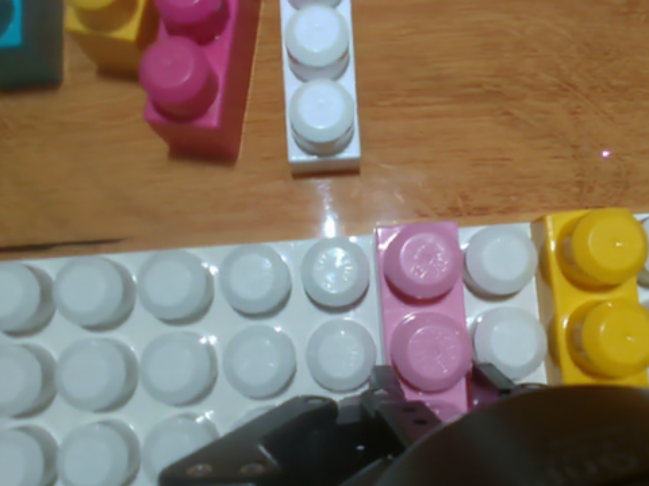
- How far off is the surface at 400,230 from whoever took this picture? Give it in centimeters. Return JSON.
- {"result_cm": 22.7}
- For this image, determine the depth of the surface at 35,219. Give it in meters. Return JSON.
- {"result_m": 0.280}
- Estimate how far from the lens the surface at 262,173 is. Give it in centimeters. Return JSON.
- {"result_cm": 27.9}
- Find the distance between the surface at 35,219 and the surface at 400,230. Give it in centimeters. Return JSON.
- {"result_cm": 16.8}
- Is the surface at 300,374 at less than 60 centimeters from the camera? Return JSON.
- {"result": true}
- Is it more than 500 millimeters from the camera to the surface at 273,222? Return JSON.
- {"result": false}
